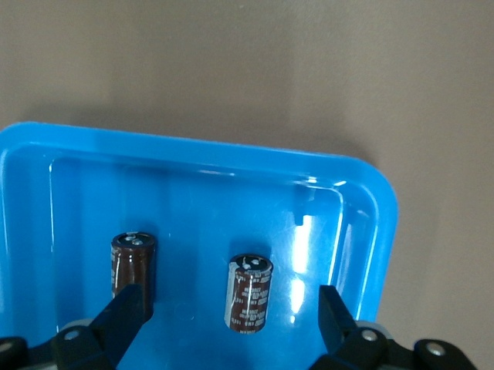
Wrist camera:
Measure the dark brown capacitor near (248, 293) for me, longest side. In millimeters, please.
about 52 millimeters
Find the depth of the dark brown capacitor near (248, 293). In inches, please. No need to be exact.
about 8 inches
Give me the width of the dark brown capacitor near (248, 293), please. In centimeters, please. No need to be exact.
about 3 centimeters
